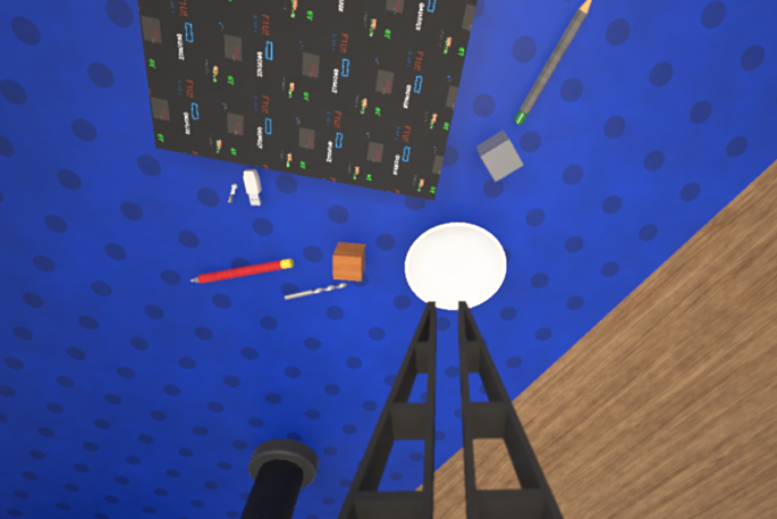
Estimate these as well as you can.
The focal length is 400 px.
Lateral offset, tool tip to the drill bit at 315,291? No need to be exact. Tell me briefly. Close to 138 mm left.
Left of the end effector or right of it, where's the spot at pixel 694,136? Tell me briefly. Right.
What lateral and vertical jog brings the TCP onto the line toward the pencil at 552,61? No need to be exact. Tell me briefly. Approximately 88 mm right and 57 mm up.
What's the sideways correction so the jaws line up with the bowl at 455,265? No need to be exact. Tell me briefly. 11 mm right, roughly.
